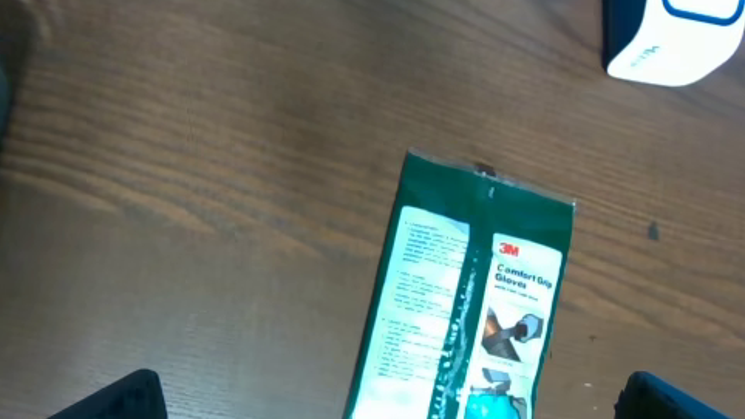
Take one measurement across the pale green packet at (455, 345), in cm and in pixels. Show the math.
Actual size ≈ 13.0 cm
Edges: (368, 325), (539, 366)
Apparent size = √((539 - 368)² + (366 - 325)²) = 176 px
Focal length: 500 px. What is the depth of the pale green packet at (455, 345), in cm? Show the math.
Depth = focal length · actual size / apparent size = 500 · 13.0 / 176 = 36.9 cm
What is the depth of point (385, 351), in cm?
34.4
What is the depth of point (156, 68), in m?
0.34
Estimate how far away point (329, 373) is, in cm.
34.2
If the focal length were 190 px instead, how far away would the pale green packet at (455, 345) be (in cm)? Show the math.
Depth = focal length · actual size / apparent size = 190 · 13.0 / 176 = 14.0 cm
